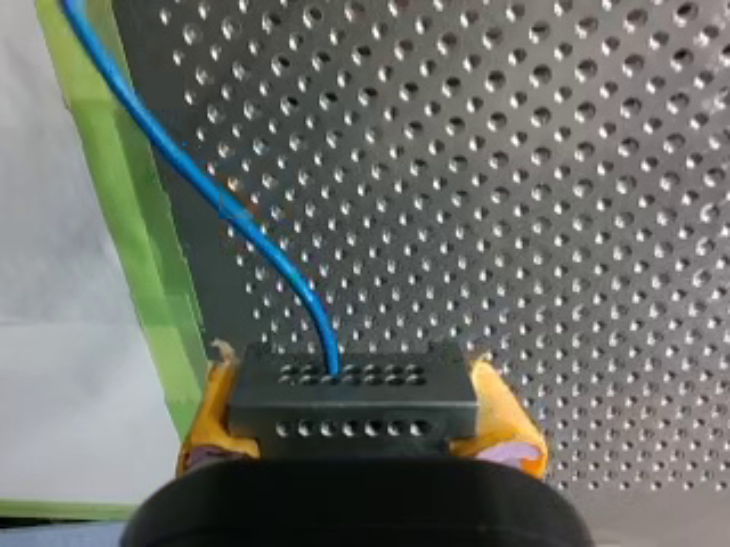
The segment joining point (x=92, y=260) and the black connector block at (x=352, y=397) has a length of 35.4 centimeters.
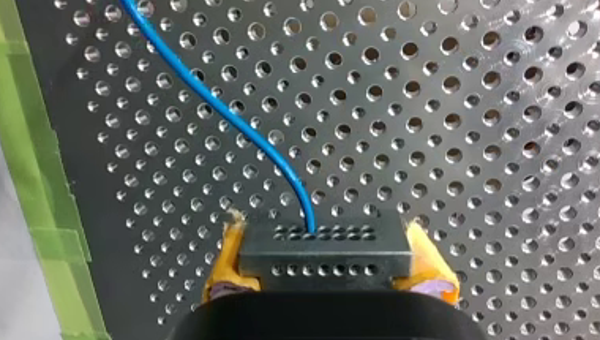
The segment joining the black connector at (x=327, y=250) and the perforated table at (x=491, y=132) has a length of 17.9 centimeters.
